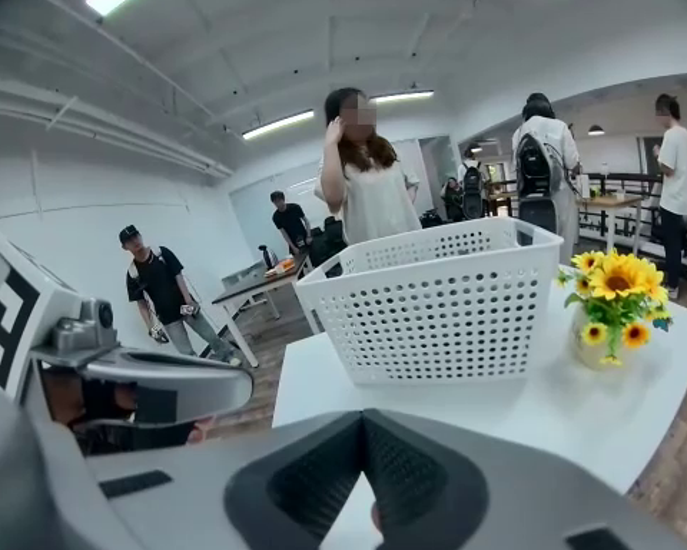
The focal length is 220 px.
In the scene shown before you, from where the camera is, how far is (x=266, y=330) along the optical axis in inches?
110.18

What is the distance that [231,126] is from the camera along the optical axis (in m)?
3.85

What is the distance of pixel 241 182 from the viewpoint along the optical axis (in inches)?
181.92

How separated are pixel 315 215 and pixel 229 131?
7.728 feet

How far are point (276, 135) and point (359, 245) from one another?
203.28 inches

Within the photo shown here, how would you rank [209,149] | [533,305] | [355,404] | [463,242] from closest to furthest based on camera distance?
[533,305]
[355,404]
[463,242]
[209,149]

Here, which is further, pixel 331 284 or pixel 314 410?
pixel 314 410

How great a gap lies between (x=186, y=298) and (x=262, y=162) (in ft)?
12.60

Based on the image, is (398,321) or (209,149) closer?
(398,321)

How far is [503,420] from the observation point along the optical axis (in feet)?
0.66

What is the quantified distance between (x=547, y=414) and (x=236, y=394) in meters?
0.35

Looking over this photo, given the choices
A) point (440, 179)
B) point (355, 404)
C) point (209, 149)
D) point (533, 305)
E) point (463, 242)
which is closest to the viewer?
point (533, 305)

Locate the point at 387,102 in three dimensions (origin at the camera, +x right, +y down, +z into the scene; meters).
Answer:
(0.909, -3.946, 4.264)

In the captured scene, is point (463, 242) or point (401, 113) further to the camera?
point (401, 113)

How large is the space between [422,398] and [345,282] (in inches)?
8.48

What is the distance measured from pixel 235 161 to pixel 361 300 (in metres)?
5.60

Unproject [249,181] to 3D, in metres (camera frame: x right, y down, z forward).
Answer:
(-2.112, -2.139, 4.616)

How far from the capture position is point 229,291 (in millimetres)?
1965

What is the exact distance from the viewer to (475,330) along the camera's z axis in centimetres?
23.3

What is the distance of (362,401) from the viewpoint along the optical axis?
0.32 meters

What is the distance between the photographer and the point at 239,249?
4.90 m

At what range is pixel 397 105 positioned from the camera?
428.0 centimetres

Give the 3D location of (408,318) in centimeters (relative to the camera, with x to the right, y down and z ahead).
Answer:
(8.4, 5.5, 26.6)
